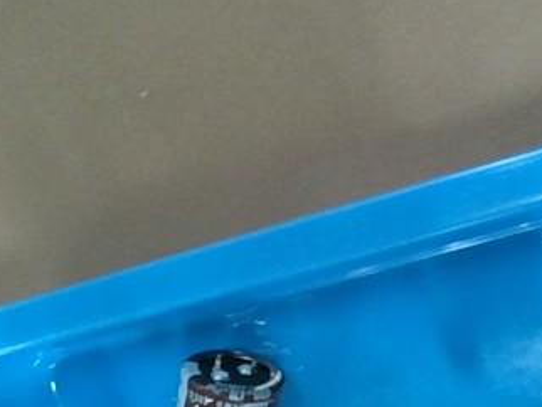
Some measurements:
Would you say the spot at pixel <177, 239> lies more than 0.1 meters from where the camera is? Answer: Yes.
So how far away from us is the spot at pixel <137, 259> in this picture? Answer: Around 21.4 centimeters.
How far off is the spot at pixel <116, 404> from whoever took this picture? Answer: Around 22.0 centimeters.
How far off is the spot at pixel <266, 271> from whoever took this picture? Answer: Around 16.7 centimeters.
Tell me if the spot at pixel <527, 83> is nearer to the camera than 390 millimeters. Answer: Yes.
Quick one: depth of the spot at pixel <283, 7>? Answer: Around 19.1 centimeters.
